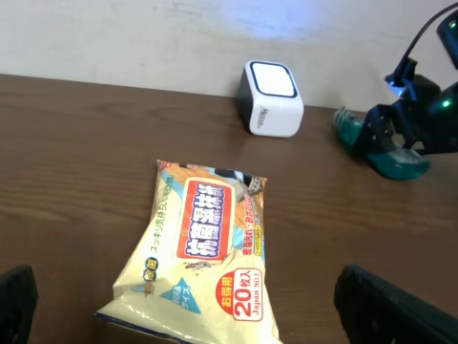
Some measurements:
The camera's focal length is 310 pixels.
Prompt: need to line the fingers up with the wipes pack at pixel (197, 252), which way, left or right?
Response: right

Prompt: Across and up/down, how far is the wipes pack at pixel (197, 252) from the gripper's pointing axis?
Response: 1.0 cm to the right, 8.7 cm down

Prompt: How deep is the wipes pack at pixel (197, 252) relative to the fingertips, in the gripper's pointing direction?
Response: roughly 11.5 cm

